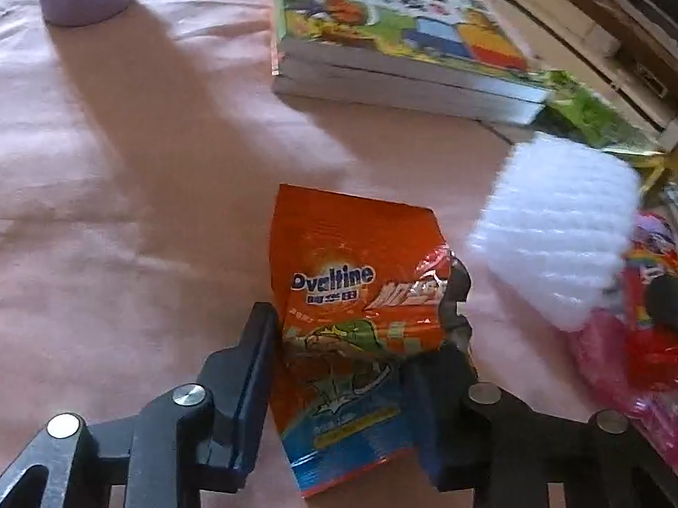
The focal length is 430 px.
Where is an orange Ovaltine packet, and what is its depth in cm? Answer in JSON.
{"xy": [358, 269], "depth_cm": 10.8}
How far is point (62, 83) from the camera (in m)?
0.176
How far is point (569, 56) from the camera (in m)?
0.961
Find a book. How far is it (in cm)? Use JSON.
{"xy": [378, 14], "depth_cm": 22.8}
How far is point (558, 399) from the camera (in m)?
0.141
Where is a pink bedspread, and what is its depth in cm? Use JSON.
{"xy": [44, 231], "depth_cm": 13.0}
